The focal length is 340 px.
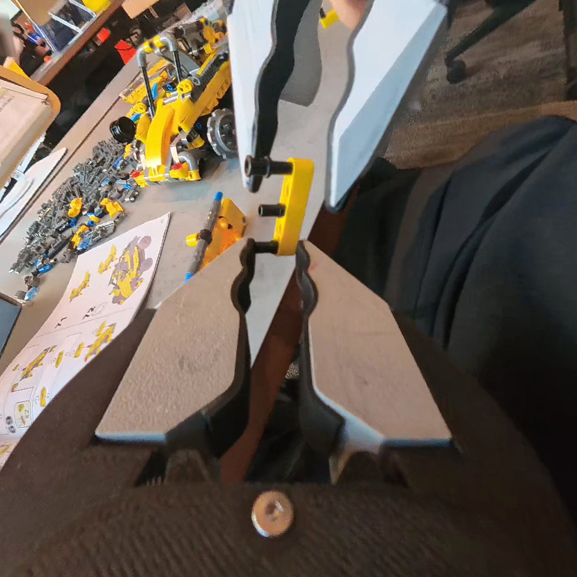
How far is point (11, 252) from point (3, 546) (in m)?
0.564

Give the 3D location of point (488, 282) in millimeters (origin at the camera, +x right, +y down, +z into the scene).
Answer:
(82, -3, 144)

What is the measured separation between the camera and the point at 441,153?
1.074m

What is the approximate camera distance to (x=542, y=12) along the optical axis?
3.814 feet

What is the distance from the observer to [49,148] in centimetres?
180.3

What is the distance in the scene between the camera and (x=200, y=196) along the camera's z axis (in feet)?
0.950

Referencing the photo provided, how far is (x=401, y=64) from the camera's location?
0.332 ft

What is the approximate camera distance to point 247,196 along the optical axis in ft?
0.839

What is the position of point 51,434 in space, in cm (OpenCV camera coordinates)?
(-4.5, 2.7, 6.3)

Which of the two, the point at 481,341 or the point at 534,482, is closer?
the point at 534,482

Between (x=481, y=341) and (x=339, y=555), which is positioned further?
(x=481, y=341)

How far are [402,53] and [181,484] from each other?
0.121 m

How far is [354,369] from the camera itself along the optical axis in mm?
78

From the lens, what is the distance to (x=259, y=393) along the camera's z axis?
0.589 feet

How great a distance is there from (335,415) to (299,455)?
0.155 meters

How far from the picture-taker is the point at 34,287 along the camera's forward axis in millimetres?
363

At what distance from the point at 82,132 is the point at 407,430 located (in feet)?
2.631

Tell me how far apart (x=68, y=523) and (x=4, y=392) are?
10.39 inches

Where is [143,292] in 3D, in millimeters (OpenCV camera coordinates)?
(-110, 2, 252)

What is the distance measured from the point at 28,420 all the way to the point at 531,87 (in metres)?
1.397
